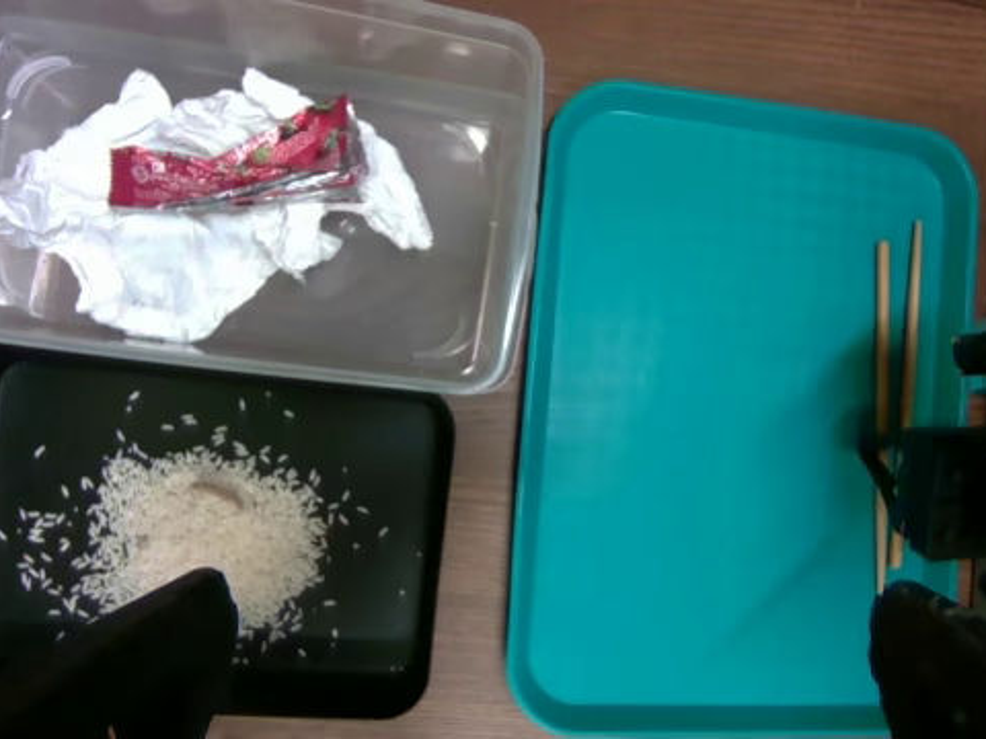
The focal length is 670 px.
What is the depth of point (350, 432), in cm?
40.5
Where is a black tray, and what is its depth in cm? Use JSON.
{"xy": [17, 401], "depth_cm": 37.7}
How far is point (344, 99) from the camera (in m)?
0.370
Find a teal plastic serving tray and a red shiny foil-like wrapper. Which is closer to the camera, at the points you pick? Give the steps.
Teal plastic serving tray: pixel (693, 596), depth ≈ 43.6 cm
Red shiny foil-like wrapper: pixel (300, 161), depth ≈ 36.2 cm
Depths: 36.2 < 43.6
Closer to the camera: red shiny foil-like wrapper
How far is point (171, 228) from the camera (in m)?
0.373
